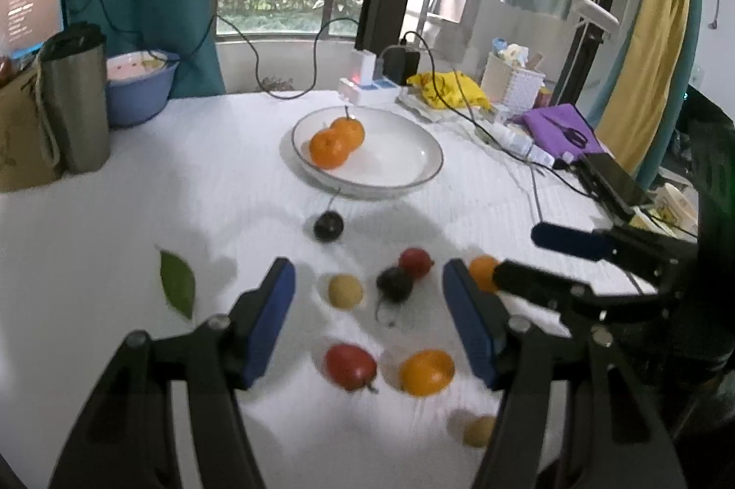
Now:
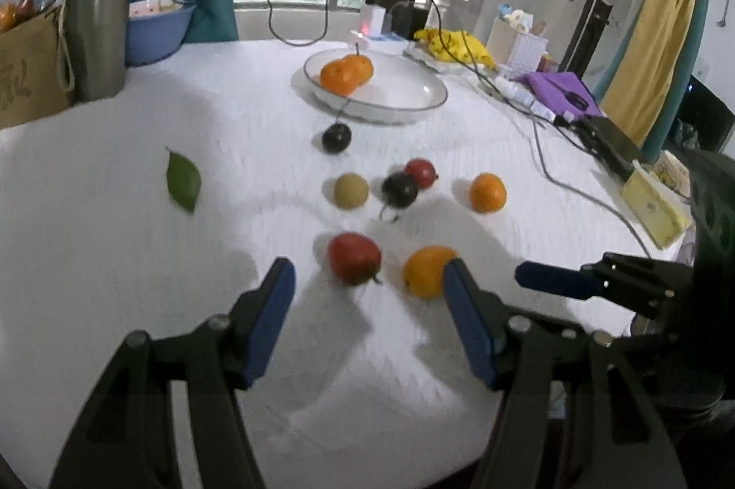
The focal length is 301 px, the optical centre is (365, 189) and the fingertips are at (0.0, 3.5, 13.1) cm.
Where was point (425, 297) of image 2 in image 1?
[422, 394]
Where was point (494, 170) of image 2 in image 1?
[492, 240]
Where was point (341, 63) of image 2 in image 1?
[330, 134]
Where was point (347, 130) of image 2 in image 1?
[339, 219]
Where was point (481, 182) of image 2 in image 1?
[478, 264]
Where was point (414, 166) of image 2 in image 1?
[408, 257]
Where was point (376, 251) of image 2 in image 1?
[371, 361]
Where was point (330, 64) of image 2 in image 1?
[319, 136]
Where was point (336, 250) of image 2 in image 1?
[332, 361]
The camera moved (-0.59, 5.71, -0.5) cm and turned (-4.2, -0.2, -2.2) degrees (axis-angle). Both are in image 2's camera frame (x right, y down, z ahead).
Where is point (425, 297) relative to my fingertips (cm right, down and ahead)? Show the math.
Match in image 1: (422, 394)
Lens distortion: too large to triangulate
Depth: about 16.9 cm
Right of the camera: about 3.6 cm
Down from the camera: about 6.4 cm
From the fingertips = (right, down, depth) - fingertips = (3.6, 6.4, 16.9) - (0.0, 3.5, 13.1) = (3.6, 2.9, 3.8) cm
Between the fingers? no
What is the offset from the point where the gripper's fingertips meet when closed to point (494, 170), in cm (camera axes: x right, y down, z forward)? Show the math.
Match in image 1: (492, 240)
Lens distortion: too large to triangulate
Depth: about 29.9 cm
Right of the camera: about 13.7 cm
Down from the camera: about -2.1 cm
From the fingertips = (right, down, depth) - fingertips = (13.7, -2.1, 29.9) - (0.0, 3.5, 13.1) = (13.7, -5.6, 16.8) cm
Between the fingers? no
